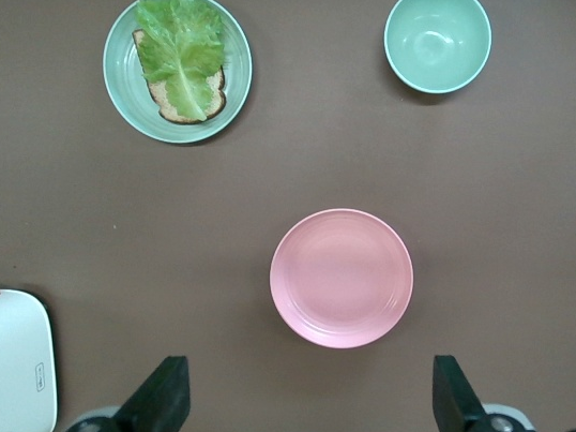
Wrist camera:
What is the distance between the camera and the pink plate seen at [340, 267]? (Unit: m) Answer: 0.596 meters
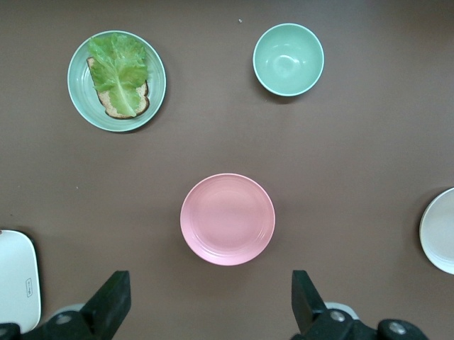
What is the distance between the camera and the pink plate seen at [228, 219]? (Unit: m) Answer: 0.597 meters
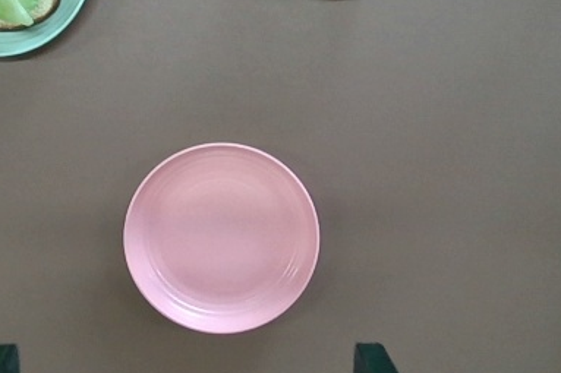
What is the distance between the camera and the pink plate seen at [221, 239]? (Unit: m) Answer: 0.597 meters
